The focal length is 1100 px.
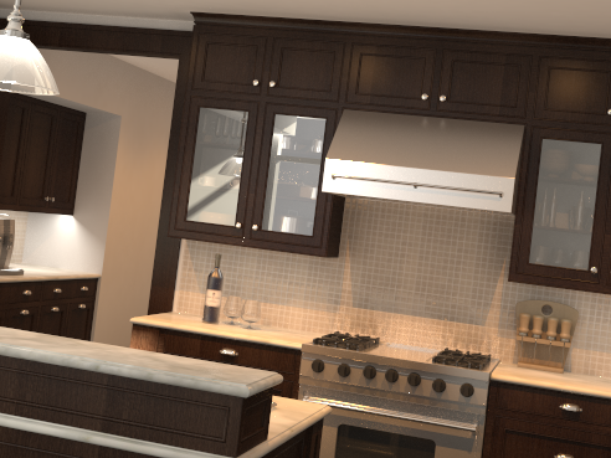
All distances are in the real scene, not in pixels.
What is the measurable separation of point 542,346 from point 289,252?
4.54 ft

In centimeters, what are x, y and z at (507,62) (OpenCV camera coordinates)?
(102, -85, 560)

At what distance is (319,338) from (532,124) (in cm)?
151

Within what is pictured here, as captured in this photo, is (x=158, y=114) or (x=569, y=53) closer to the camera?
(x=569, y=53)

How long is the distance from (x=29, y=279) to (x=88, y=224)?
4.12ft

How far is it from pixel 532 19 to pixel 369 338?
6.11 ft

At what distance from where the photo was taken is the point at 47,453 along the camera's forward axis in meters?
2.88

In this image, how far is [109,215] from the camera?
8573mm

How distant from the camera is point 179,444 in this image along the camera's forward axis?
279 centimetres

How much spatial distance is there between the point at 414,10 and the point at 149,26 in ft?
5.96

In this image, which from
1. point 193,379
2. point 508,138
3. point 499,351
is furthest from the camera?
point 499,351

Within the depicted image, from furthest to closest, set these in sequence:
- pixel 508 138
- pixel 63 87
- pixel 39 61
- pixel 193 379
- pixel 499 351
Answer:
1. pixel 63 87
2. pixel 499 351
3. pixel 508 138
4. pixel 39 61
5. pixel 193 379

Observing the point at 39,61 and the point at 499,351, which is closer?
the point at 39,61

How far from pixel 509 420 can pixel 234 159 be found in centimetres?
197

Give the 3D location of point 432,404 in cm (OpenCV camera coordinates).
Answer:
(60, 83, 530)

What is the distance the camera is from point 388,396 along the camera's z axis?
535 centimetres

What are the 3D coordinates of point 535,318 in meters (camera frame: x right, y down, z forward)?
(1.17, 0.45, 5.70)

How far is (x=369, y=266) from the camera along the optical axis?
19.8 ft

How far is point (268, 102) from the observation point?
19.3ft

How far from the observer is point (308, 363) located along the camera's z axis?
544 centimetres

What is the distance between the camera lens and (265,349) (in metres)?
5.55

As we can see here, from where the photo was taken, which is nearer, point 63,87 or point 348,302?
point 348,302

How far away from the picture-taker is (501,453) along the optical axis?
5269 millimetres
